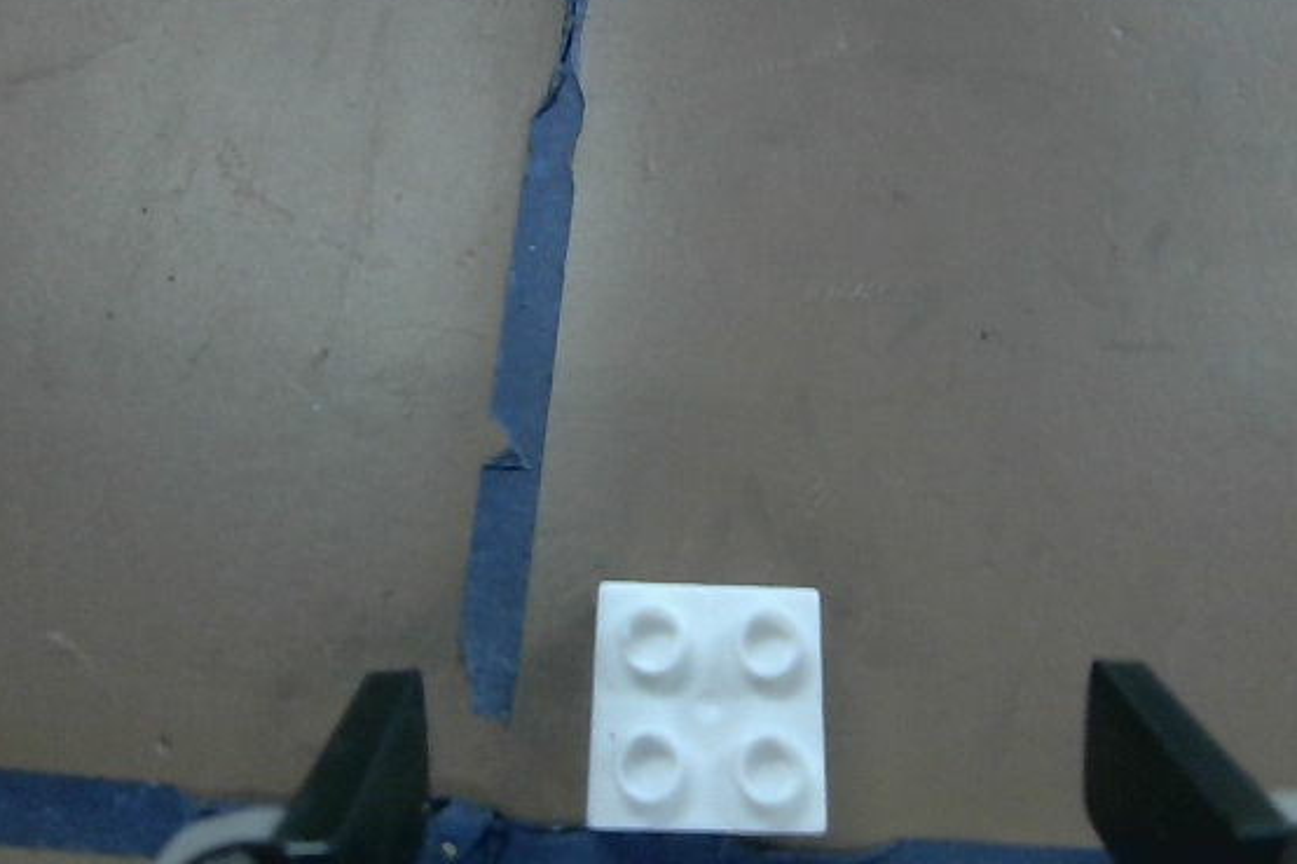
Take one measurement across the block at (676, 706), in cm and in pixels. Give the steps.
Physical span ~ 3.1 cm
Opposite edges: (593, 704), (820, 711)
Span in pixels = sqrt((820 - 593)**2 + (711 - 704)**2) = 227 px
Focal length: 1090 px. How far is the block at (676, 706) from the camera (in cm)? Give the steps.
Depth = focal length * physical span / span in pixels = 1090 * 3.1 / 227 = 14.9 cm
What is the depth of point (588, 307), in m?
0.196
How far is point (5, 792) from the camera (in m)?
0.160
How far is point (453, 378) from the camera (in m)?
0.189
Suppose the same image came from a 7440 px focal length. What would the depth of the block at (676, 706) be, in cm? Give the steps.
Depth = focal length * physical span / span in pixels = 7440 * 3.1 / 227 = 101.6 cm
